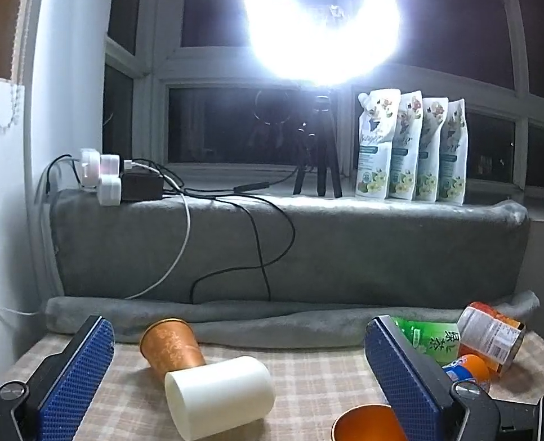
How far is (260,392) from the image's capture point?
0.306 metres

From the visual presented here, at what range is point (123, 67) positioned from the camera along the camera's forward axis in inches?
35.92

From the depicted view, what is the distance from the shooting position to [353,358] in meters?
0.453

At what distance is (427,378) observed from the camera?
0.253 ft

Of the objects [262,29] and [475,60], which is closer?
[262,29]

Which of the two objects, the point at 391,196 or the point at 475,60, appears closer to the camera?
the point at 391,196

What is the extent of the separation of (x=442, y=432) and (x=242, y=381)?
0.270m

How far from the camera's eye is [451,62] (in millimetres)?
1216

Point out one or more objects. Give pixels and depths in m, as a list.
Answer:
- tripod [323, 142]: 0.553 m
- power strip [111, 179]: 0.454 m
- folded grey blanket [291, 255]: 0.499 m
- white cup [219, 397]: 0.284 m

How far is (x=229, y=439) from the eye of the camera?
29.6 cm

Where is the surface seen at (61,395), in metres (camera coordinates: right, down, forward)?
(-0.052, 0.045, 0.068)

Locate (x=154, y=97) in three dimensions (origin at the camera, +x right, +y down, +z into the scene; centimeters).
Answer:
(-41.2, -44.0, 113.1)

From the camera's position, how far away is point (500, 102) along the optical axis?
1.238 metres

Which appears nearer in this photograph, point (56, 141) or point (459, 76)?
point (56, 141)

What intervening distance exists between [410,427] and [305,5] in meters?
0.643

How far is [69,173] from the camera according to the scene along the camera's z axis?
0.586 m

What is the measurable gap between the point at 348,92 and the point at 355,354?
100.6 centimetres

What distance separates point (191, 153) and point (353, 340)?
98.1 cm
